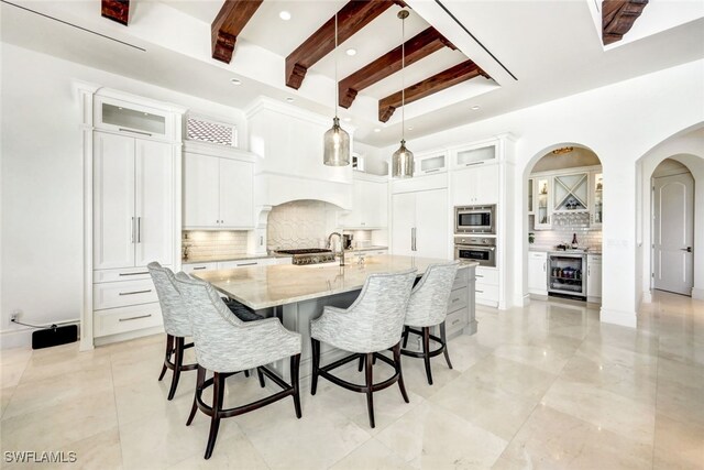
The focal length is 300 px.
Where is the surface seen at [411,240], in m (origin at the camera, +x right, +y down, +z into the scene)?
(1.17, 0.11, 5.77)

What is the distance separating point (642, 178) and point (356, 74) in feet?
15.7

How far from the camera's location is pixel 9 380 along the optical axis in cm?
243

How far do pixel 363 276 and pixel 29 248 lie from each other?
3.60 meters

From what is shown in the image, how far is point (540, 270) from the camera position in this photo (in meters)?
5.48

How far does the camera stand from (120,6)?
8.84 feet

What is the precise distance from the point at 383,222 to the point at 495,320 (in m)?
3.00

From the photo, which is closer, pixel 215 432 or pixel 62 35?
pixel 215 432

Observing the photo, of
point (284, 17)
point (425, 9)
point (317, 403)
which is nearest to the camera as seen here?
point (317, 403)

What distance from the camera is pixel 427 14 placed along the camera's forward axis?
2.66 meters

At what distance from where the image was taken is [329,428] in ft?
6.04

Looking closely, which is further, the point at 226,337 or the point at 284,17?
the point at 284,17

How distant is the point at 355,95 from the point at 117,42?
294 centimetres

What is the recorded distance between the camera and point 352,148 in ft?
19.9

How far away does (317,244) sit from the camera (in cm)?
545

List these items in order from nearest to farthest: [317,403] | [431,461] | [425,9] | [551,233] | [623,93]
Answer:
1. [431,461]
2. [317,403]
3. [425,9]
4. [623,93]
5. [551,233]

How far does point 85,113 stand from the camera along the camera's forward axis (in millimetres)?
3008

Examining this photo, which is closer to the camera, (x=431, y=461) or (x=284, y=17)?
(x=431, y=461)

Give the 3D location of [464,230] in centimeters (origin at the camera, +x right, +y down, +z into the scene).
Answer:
(189, -7, 498)

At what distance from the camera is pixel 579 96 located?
4176 millimetres

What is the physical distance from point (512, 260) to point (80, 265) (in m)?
5.79

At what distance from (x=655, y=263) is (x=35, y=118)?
32.0ft

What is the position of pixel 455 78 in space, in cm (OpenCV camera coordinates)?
(143, -214, 407)
